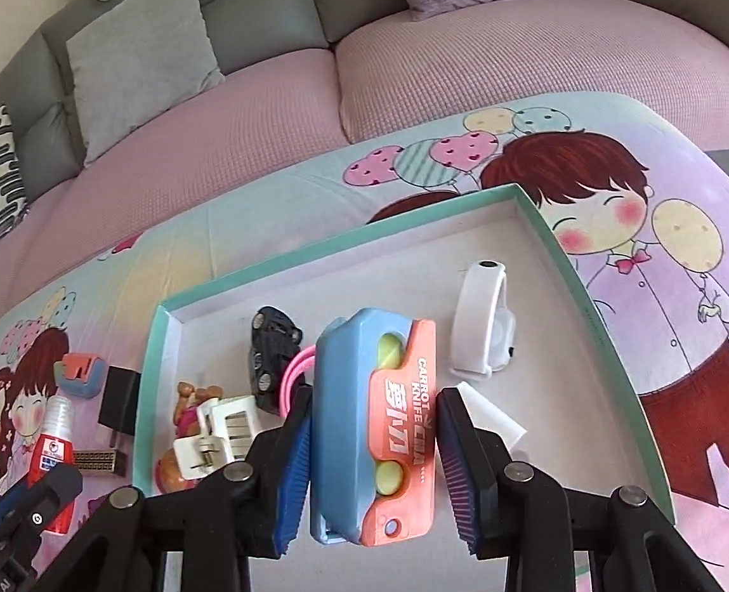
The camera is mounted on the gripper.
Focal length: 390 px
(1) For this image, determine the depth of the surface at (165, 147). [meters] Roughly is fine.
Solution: 0.59
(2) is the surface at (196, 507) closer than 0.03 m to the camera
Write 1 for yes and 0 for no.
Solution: 0
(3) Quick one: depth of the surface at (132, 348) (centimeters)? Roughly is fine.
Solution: 32
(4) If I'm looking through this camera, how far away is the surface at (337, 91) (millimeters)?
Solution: 599
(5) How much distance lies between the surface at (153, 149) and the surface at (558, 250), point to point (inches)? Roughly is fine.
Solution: 27
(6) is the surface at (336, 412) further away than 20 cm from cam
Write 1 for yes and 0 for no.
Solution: 0
